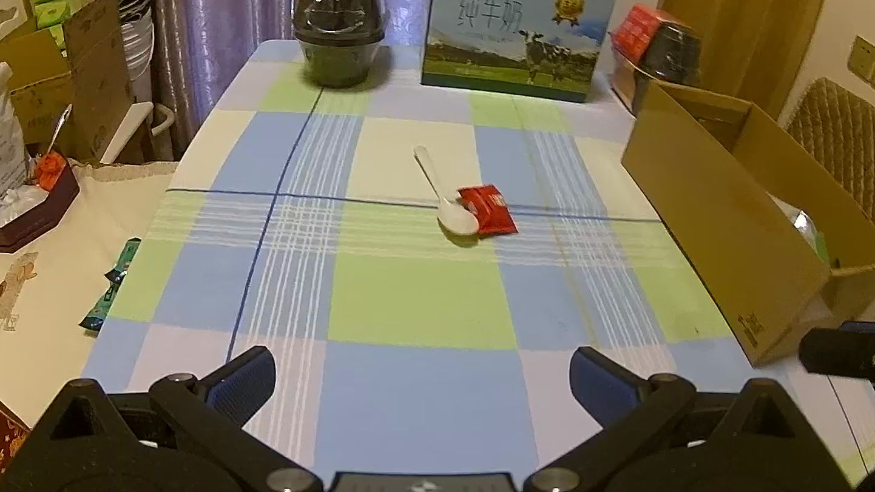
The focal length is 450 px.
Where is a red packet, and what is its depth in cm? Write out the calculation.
Location: (484, 201)
Edge pixels: (477, 186), (497, 234)
Apparent span = √((497 − 477)² + (234 − 186)²) = 52 px
Physical span ≈ 5.4 cm
Depth = focal length × physical span ÷ apparent span = 450 × 5.4 ÷ 52 = 46.7 cm
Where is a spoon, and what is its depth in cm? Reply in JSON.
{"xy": [457, 220], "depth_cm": 44.1}
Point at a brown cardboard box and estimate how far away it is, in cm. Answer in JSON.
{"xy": [90, 80], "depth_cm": 87.9}
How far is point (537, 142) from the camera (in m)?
0.58
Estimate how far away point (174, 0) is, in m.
1.25
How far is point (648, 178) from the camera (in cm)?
51.6
